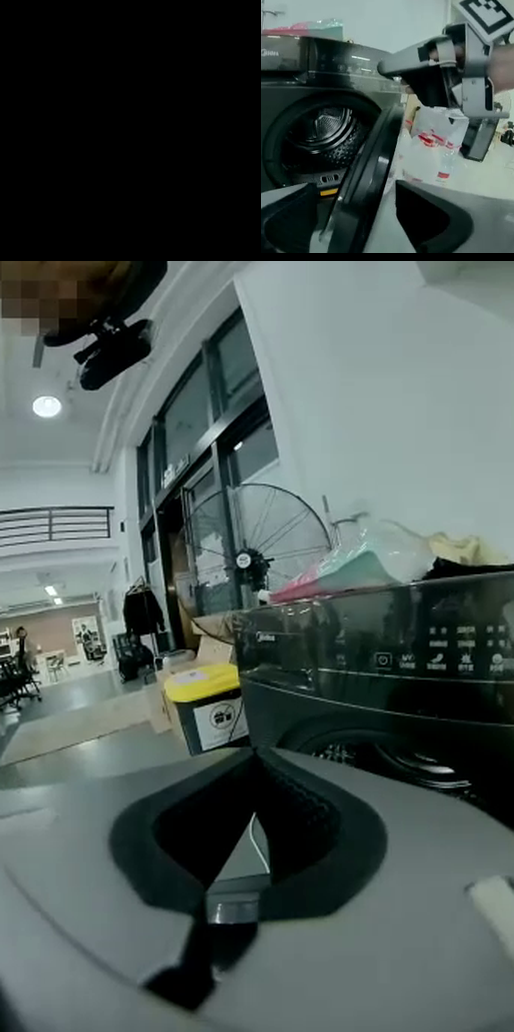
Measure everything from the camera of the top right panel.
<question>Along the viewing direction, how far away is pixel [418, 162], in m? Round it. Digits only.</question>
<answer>0.93</answer>
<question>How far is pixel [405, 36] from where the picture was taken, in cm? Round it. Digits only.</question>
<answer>129</answer>
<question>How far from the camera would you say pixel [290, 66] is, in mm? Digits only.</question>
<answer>254</answer>
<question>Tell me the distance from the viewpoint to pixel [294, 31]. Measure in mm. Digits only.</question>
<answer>244</answer>
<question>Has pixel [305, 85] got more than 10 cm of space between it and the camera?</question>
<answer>yes</answer>
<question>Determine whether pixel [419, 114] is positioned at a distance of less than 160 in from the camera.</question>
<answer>yes</answer>
